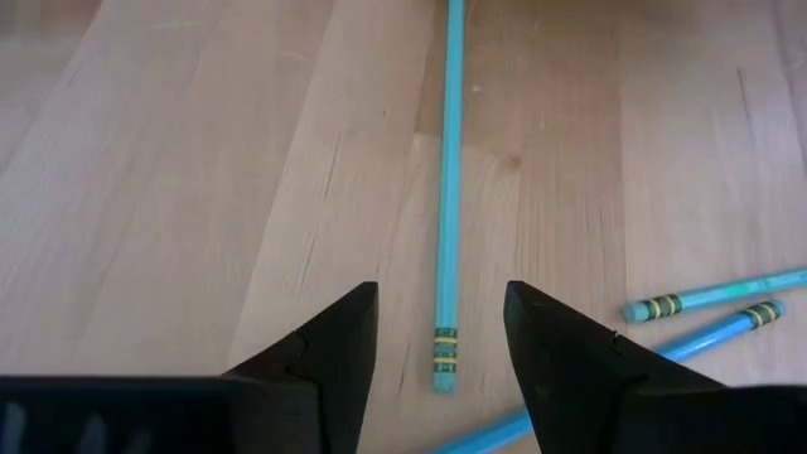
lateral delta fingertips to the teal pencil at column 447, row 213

right by 0.5 cm

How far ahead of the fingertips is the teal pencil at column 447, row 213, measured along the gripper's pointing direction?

5.7 cm

